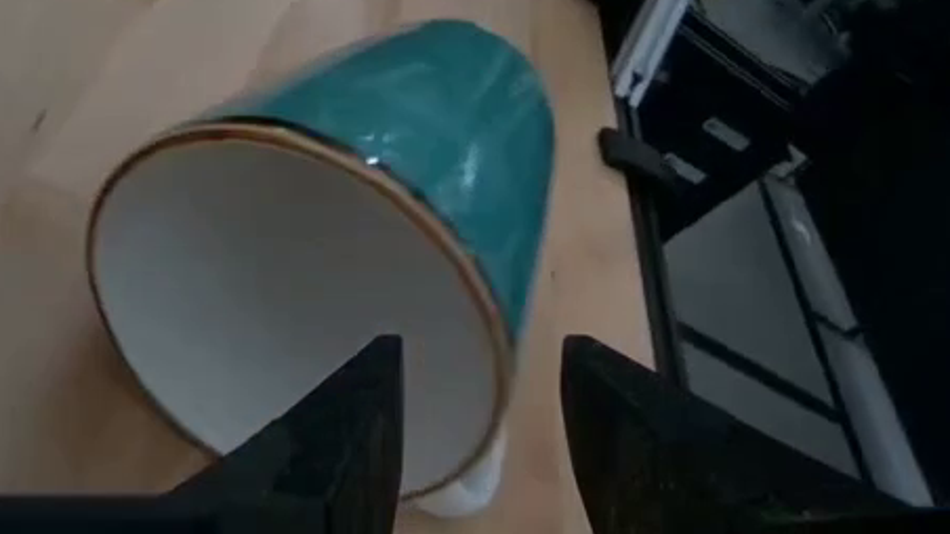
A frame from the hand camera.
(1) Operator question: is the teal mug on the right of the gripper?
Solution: no
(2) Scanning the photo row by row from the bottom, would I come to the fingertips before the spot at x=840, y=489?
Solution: no
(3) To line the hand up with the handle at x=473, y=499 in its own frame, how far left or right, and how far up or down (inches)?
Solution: right 0.1 inches, then down 3.2 inches
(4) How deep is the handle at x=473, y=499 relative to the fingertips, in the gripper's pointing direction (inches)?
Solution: approximately 2.6 inches
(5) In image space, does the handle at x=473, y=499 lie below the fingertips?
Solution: yes
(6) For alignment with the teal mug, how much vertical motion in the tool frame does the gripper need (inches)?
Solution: up 0.7 inches
